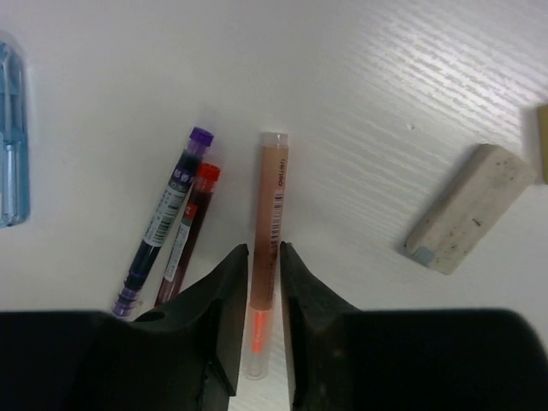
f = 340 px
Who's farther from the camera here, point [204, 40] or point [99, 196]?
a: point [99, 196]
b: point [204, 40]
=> a: point [99, 196]
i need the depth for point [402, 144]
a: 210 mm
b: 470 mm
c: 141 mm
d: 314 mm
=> c: 141 mm
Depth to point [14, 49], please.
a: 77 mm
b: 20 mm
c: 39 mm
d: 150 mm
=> d: 150 mm
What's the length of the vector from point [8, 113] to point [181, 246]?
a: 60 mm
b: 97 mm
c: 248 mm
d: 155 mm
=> b: 97 mm
